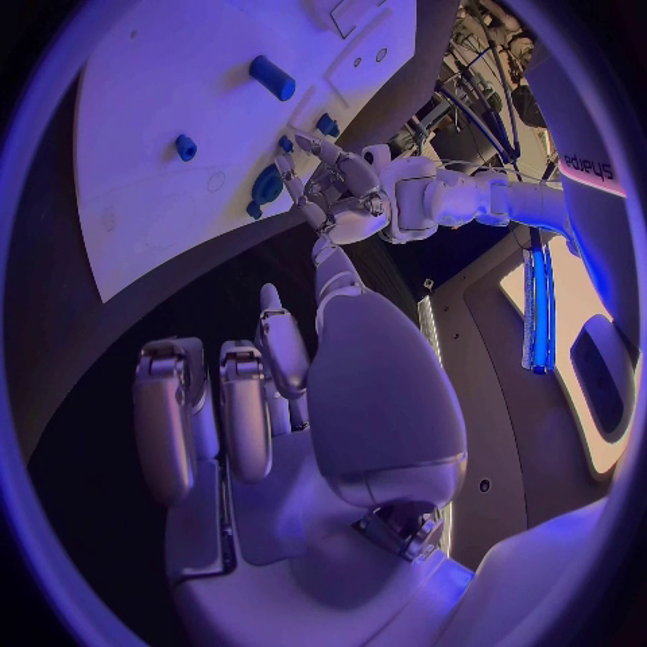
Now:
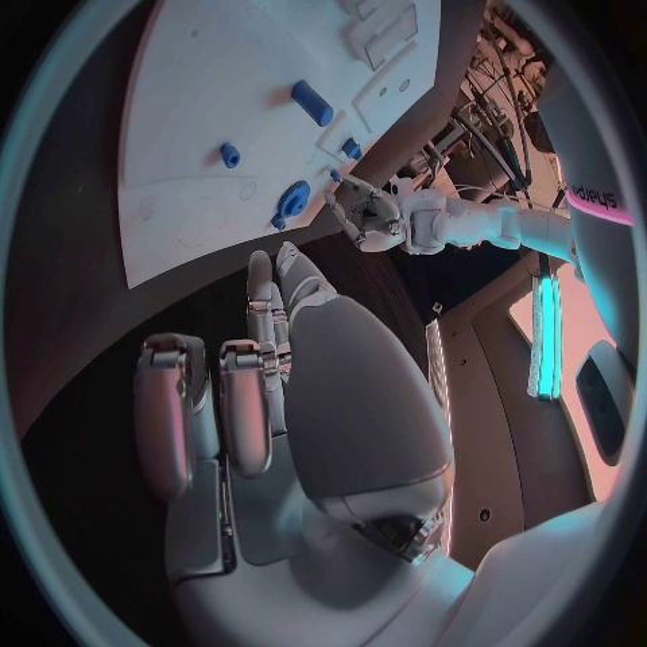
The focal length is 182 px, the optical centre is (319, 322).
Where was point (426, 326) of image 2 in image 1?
[418, 303]
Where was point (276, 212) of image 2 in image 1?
[251, 200]
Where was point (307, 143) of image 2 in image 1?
[274, 123]
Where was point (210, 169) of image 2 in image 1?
[169, 165]
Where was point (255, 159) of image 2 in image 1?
[218, 148]
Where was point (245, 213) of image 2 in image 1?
[216, 205]
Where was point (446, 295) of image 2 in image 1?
[437, 270]
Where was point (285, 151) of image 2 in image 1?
[251, 135]
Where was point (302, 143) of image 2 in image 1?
[270, 124]
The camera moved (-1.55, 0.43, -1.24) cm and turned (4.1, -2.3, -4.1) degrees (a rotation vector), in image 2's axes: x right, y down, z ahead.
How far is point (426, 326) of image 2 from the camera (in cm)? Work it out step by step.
Same point in image 1: (418, 303)
Lens distortion: too large to triangulate
Depth ~ 277.0 cm
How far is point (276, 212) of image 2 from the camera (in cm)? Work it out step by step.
Same point in image 1: (251, 200)
Lens distortion: too large to triangulate
Depth ~ 28.1 cm
